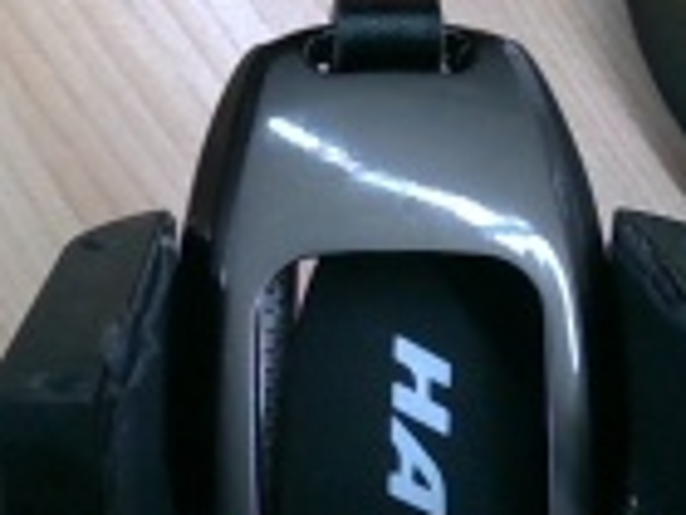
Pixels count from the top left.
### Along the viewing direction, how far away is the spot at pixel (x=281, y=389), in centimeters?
The spot at pixel (x=281, y=389) sits 9 centimeters from the camera.

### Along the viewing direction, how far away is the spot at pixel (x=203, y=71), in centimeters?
The spot at pixel (x=203, y=71) sits 22 centimeters from the camera.

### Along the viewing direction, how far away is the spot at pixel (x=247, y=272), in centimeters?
The spot at pixel (x=247, y=272) sits 9 centimeters from the camera.

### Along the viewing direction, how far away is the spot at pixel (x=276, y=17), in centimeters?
The spot at pixel (x=276, y=17) sits 22 centimeters from the camera.

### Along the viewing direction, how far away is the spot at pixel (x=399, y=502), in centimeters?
The spot at pixel (x=399, y=502) sits 9 centimeters from the camera.

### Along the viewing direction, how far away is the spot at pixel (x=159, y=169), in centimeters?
The spot at pixel (x=159, y=169) sits 21 centimeters from the camera.

